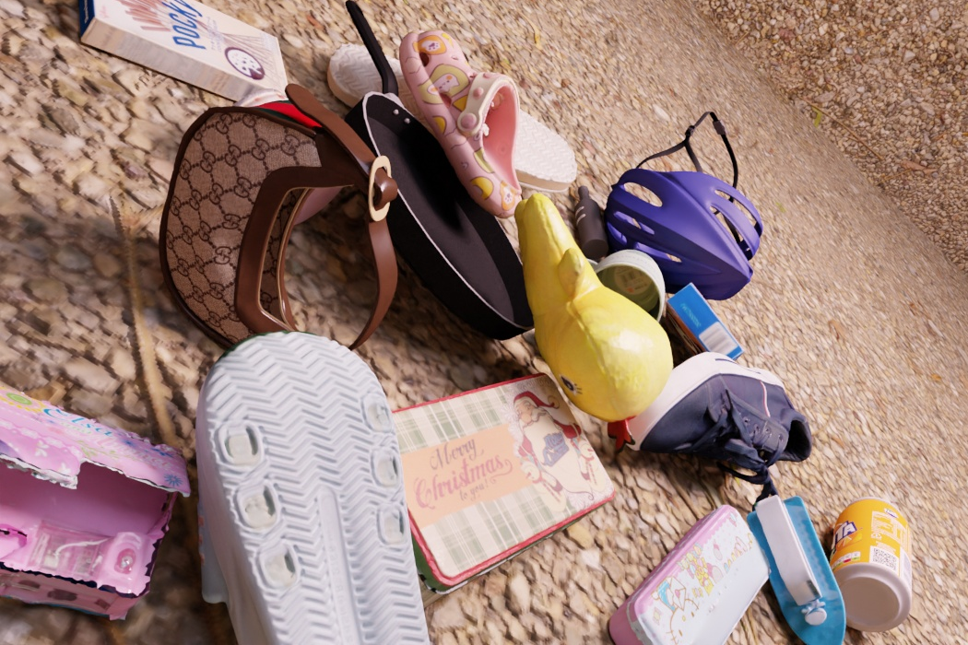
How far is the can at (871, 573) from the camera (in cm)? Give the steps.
Opposite edges: (867, 498), (873, 631)
Actual span ~ 13.8 cm
Span in pixels = sqrt((873 - 867)**2 + (631 - 498)**2) = 133 px
Focal length ~ 850 px
Depth = focal length * actual span / span in pixels = 850 * 13.8 / 133 = 88.2 cm
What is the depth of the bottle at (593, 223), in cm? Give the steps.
Opposite edges: (581, 185), (597, 262)
Actual span ~ 8.9 cm
Span in pixels = sqrt((597 - 581)**2 + (262 - 185)**2) = 79 px
Depth = focal length * actual span / span in pixels = 850 * 8.9 / 79 = 95.8 cm
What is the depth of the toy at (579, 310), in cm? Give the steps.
Opposite edges: (515, 212), (666, 384)
Actual span ~ 17.9 cm
Span in pixels = sqrt((666 - 515)**2 + (384 - 212)**2) = 229 px
Depth = focal length * actual span / span in pixels = 850 * 17.9 / 229 = 66.4 cm
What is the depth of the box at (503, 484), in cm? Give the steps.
Opposite edges: (415, 563), (599, 459)
Actual span ~ 14.3 cm
Span in pixels = sqrt((599 - 415)**2 + (563 - 459)**2) = 211 px
Depth = focal length * actual span / span in pixels = 850 * 14.3 / 211 = 57.6 cm
